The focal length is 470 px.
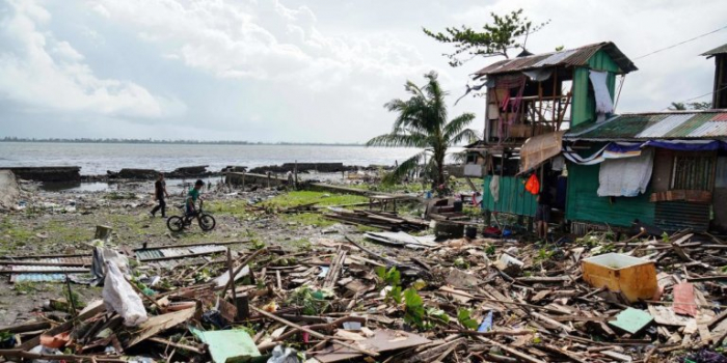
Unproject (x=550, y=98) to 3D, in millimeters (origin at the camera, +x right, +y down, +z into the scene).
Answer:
(6310, -2814, 15977)

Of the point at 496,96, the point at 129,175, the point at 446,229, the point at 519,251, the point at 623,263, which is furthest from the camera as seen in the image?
the point at 129,175

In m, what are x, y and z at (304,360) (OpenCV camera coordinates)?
(-0.72, 2.20, 5.84)

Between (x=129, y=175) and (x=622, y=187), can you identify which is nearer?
(x=622, y=187)

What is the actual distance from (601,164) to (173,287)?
12.3 m

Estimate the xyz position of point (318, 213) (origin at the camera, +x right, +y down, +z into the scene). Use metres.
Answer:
(-1.97, 1.38, 20.73)

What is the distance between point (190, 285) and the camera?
9383 millimetres

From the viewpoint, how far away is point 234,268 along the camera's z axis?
1049 cm

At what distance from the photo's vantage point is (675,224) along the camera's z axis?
13070 millimetres

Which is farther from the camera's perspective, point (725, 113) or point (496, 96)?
point (496, 96)

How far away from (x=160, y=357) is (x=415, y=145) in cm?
1869

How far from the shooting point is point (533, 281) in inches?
371

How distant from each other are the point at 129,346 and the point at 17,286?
4.64 meters

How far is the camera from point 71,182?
4575cm

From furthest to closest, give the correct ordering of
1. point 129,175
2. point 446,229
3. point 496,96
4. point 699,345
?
1. point 129,175
2. point 496,96
3. point 446,229
4. point 699,345

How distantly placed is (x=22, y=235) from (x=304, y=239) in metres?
8.58

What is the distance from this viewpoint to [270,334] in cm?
673

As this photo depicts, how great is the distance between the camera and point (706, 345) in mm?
6227

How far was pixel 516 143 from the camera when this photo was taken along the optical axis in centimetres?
1664

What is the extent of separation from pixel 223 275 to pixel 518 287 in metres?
5.82

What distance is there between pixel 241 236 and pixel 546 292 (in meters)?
10.0

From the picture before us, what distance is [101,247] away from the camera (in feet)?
30.7
